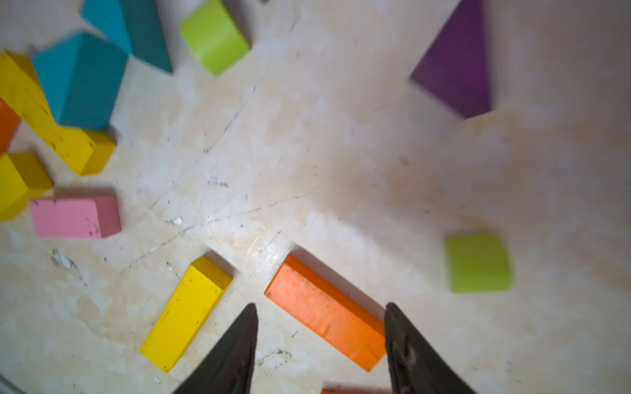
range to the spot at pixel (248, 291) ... 0.170 m
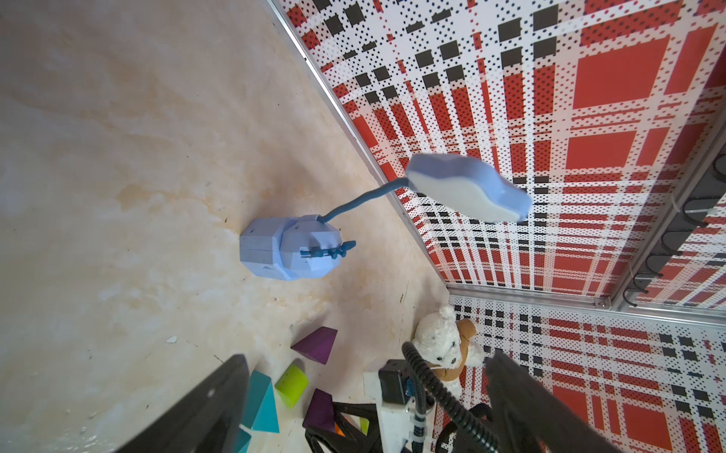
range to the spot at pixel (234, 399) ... 0.088 m
